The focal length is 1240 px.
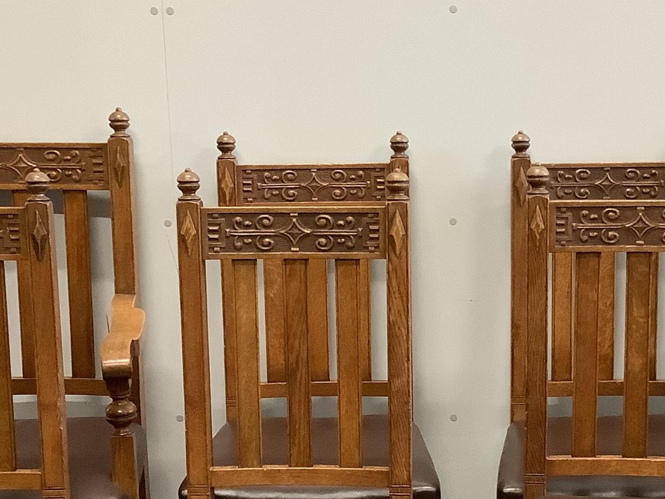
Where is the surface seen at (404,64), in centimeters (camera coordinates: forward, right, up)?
(280, 16, 41)

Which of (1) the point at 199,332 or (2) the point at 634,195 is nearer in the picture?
(1) the point at 199,332

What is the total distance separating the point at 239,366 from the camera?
225 centimetres

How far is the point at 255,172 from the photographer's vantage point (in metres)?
2.75

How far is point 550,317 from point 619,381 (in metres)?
0.23

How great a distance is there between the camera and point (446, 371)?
289 cm

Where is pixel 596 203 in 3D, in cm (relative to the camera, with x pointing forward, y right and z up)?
(216, 46, 8)

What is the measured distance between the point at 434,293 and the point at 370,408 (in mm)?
303

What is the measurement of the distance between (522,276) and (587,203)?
0.58 meters

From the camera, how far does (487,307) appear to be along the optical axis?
286 cm

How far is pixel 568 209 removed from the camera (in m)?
2.17

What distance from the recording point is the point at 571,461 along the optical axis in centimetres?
222

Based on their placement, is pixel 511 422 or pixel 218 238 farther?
pixel 511 422

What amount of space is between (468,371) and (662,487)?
2.31ft

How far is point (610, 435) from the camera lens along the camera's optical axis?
2.48 meters

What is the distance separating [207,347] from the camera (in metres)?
2.28

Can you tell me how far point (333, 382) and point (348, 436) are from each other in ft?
1.68

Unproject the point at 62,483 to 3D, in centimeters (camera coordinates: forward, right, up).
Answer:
(220, -47, -41)

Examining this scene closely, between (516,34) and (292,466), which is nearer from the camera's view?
(292,466)

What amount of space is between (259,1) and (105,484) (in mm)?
1117

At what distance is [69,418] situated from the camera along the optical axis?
9.35 ft
